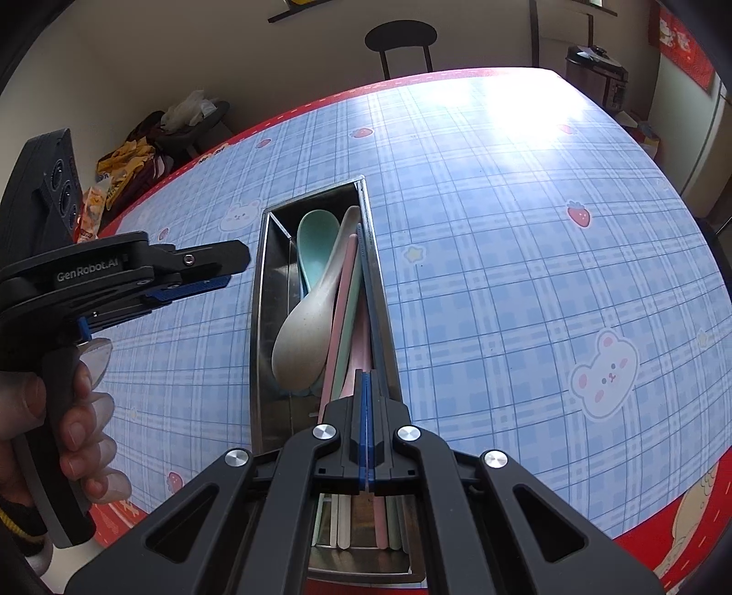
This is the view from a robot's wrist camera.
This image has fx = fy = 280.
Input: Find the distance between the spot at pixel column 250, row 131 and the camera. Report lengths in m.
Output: 0.437 m
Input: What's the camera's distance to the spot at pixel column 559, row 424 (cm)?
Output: 13.7 cm
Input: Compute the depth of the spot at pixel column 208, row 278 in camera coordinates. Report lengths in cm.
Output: 12.8 cm
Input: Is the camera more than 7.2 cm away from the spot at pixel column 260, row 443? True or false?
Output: true
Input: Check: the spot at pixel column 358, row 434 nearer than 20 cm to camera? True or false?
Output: true
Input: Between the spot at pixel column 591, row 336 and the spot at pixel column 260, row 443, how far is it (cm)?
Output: 23.5 cm
